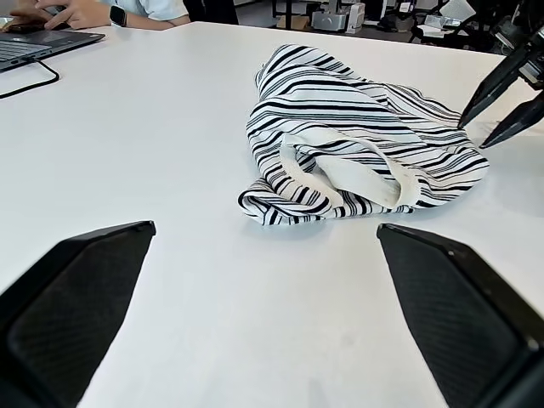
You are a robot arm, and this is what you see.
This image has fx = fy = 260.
The depth of the surface at (466, 172) is 23.7 cm.
The surface at (308, 133) has a depth from the camera of 22.7 cm.
The surface at (490, 87) appears at a camera distance of 23.3 cm.
The distance between the lens and the surface at (529, 273) is 18.0 cm.
The vector from the surface at (461, 169) to the surface at (529, 273) has a length of 10.4 cm.
The camera depth at the surface at (347, 167) is 21.0 cm.
Measured point to point, the surface at (490, 87) and the surface at (132, 99) are 42.2 cm apart.
